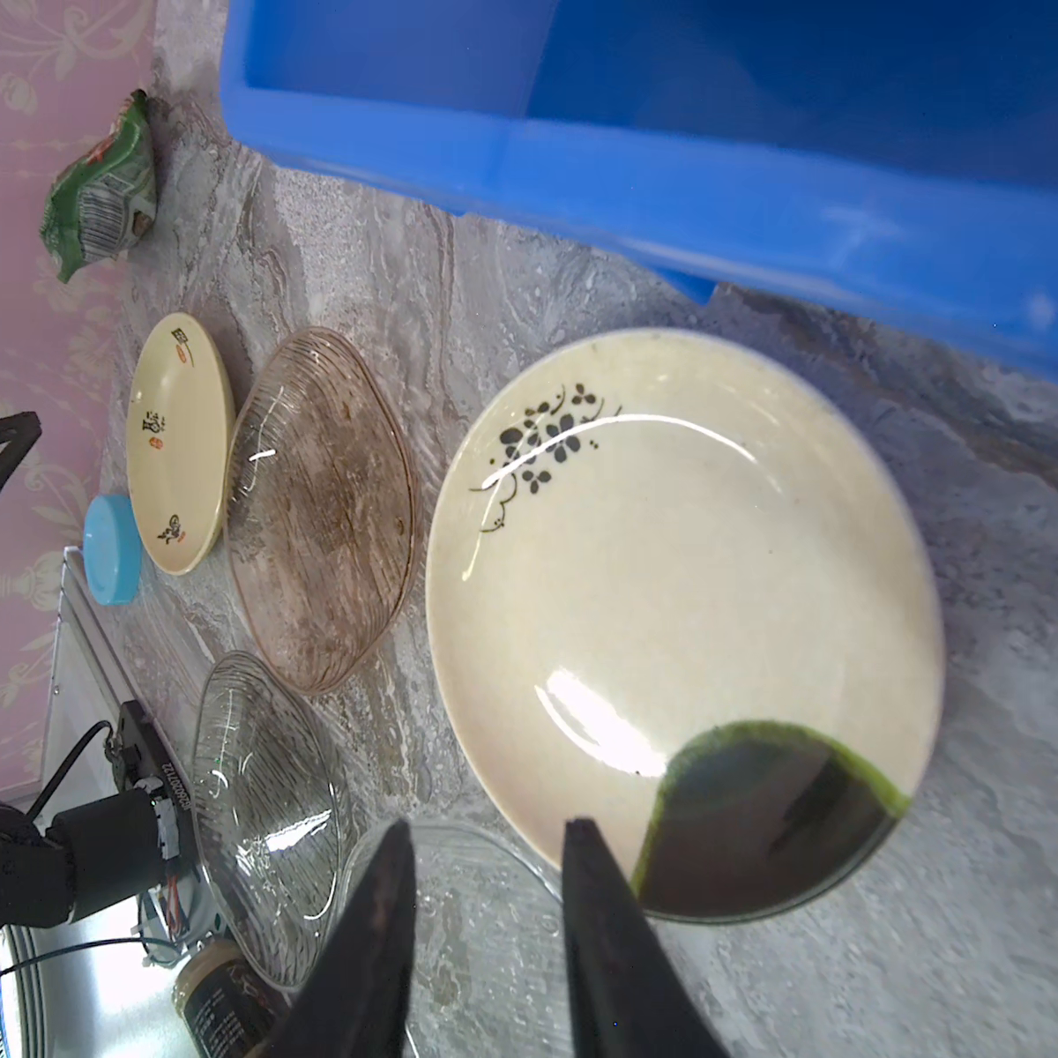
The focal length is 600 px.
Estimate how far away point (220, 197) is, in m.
0.363
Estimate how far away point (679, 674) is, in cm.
17.1
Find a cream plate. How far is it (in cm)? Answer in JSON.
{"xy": [684, 607], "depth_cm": 17.0}
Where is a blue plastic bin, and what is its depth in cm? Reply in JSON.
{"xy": [966, 189], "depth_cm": 5.3}
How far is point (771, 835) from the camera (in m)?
0.147
